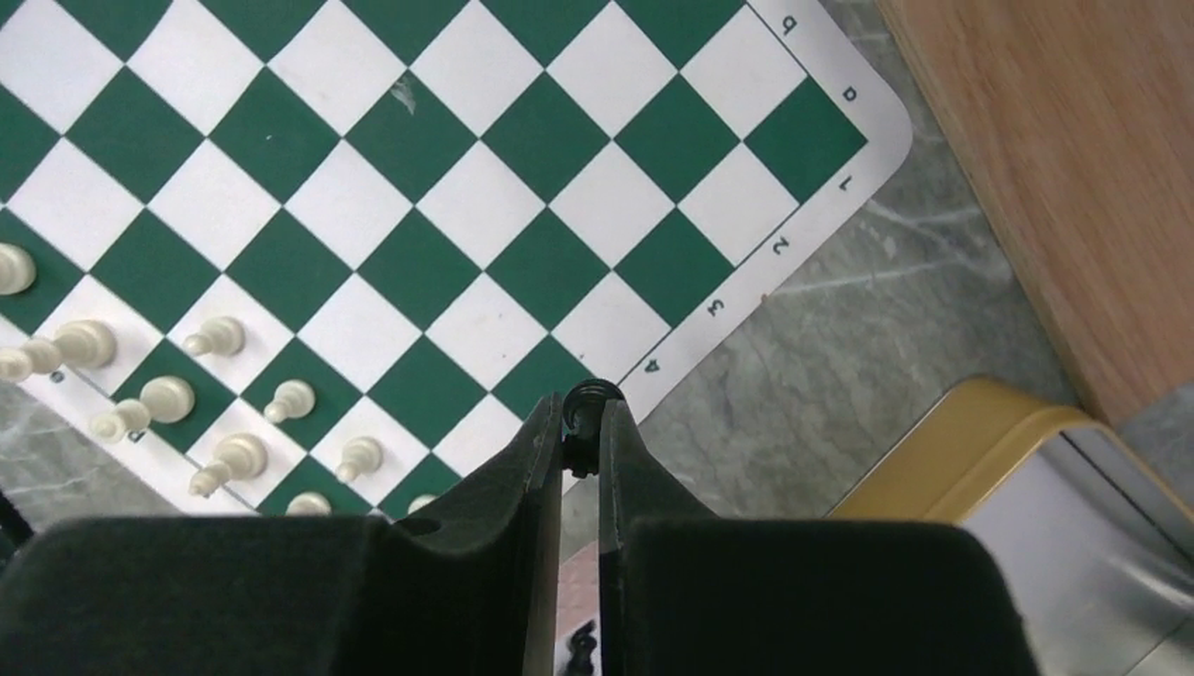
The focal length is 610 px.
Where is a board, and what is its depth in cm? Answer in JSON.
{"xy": [490, 196], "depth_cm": 24.5}
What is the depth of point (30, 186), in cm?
23.4
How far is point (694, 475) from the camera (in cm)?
27.7
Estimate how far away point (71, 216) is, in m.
0.237
